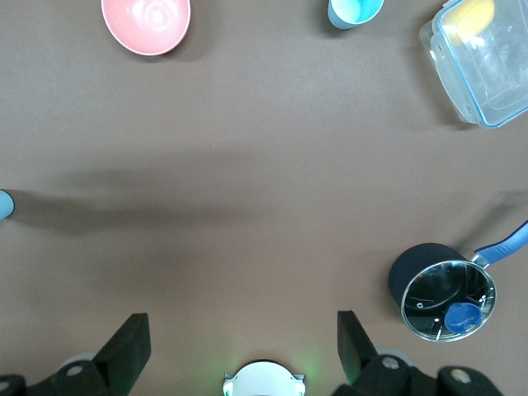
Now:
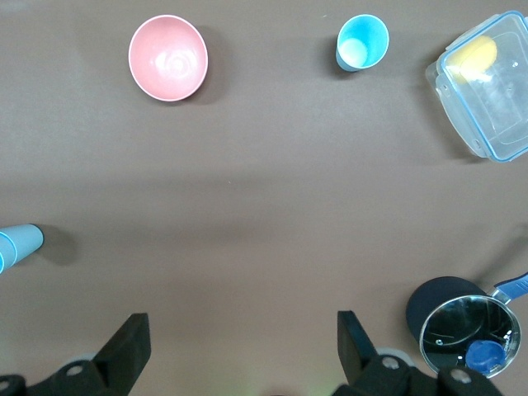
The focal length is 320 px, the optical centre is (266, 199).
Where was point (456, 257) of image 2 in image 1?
[440, 224]
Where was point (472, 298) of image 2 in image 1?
[453, 263]
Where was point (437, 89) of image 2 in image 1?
[431, 51]
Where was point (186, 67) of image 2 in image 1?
[166, 18]
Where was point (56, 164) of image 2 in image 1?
[24, 124]
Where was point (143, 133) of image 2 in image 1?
[121, 91]
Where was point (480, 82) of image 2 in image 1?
[475, 43]
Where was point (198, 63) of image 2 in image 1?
[179, 14]
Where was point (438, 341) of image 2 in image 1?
[419, 305]
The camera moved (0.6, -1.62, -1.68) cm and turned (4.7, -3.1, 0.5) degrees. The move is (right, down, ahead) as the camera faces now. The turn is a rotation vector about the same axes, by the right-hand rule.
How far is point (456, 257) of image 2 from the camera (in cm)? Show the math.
Match in image 1: (440, 224)
Lens distortion: small
Corrected for the turn = (440, 224) rotated by (-4.7, 3.1, -0.5) degrees = (465, 250)
Disparity in x = 465 - 456 = 9 px, too small to triangulate
Depth ≈ 61.3 cm
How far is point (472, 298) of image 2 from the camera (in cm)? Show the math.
Match in image 1: (453, 263)
Lens distortion: small
Corrected for the turn = (453, 263) rotated by (-4.7, 3.1, -0.5) degrees = (482, 292)
Disparity in x = 482 - 472 = 10 px
Pixels from centre = 482 - 266 = 216 px
Depth = (focal length · move right - pixels from centre · move ahead) / disparity = (320 · 0.6 - 216 · (-1.68)) / 10 = (192 - (-362.88)) / 10 = 554.88 / 10 = 55.5 cm
